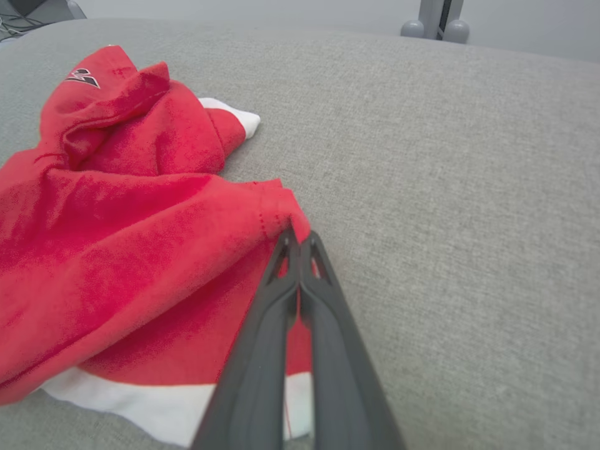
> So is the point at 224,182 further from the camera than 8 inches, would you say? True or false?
false
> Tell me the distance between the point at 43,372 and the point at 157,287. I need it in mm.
approx 61 millimeters
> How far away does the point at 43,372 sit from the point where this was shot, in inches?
Around 5.0 inches.
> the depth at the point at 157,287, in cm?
It's about 12.8 centimeters away.
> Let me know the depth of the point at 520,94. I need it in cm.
Roughly 21.4 centimeters.
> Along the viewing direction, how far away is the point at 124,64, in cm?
22.4 centimeters, roughly.
